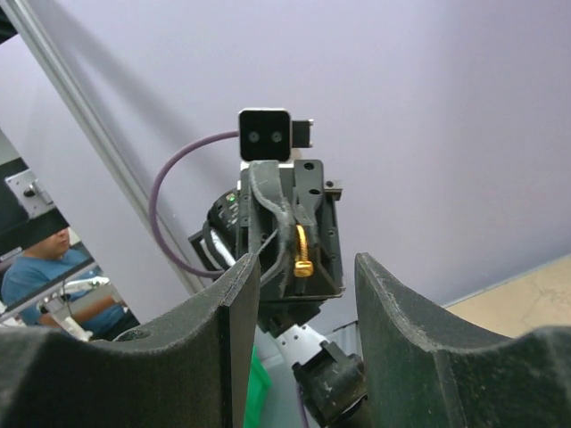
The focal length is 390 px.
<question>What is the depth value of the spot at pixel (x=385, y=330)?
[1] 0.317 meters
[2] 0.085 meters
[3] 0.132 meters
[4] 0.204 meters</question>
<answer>[2]</answer>
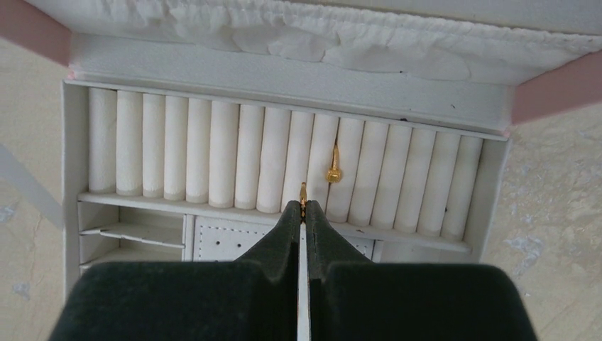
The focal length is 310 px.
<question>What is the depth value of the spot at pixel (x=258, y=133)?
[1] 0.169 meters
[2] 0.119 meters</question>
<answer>[1]</answer>
